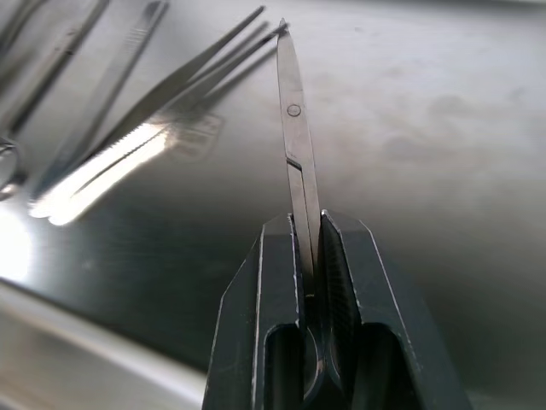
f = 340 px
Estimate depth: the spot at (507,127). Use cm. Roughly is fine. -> About 12cm
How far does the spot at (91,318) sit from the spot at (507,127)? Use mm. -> About 159mm
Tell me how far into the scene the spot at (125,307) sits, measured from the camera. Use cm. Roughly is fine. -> About 10cm
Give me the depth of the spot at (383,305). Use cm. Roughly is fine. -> About 6cm
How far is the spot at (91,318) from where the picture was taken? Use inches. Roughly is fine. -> About 4in
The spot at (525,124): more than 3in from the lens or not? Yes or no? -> Yes
